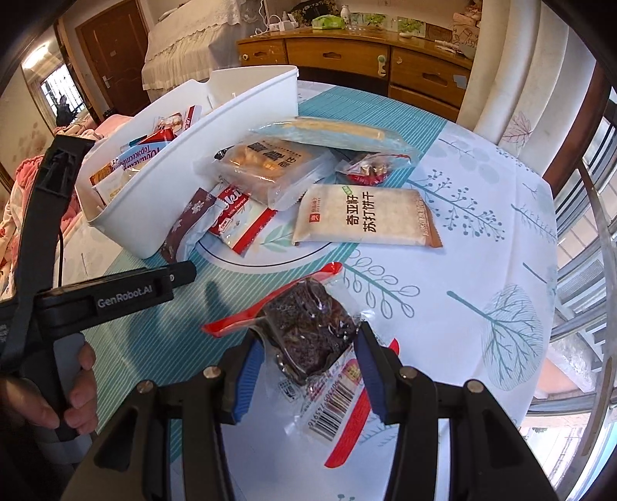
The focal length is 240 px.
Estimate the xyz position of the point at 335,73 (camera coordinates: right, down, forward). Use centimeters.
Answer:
(10.6, -78.5, 72.6)

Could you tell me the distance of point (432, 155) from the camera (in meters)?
0.251

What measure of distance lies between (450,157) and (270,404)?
1.116ft

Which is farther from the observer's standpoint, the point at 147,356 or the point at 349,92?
the point at 349,92

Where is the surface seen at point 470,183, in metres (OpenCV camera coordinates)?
(0.196, -0.100, 0.226)

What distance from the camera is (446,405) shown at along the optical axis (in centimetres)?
6.2

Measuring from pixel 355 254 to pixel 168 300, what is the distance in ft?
0.502

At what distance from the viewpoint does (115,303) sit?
0.360 ft

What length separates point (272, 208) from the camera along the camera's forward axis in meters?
0.179

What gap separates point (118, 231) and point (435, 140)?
0.397 meters

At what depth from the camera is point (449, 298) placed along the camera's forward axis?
6.69 inches

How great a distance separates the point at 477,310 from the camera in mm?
161

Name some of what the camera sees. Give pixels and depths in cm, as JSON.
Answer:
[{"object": "long pale-blue packet", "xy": [332, 135], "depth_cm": 19.1}, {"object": "bread packet", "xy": [270, 166], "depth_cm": 19.8}, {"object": "cracker pack", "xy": [366, 220], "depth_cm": 19.5}, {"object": "red-and-white packet", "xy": [239, 220], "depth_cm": 21.3}, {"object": "white bin", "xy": [185, 181], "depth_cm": 20.4}, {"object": "small sweet packet", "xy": [366, 170], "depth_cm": 19.6}]

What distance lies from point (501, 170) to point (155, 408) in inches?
16.63

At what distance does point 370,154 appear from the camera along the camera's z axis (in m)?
0.187

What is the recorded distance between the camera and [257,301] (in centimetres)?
18.5

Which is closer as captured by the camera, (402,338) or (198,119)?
(402,338)
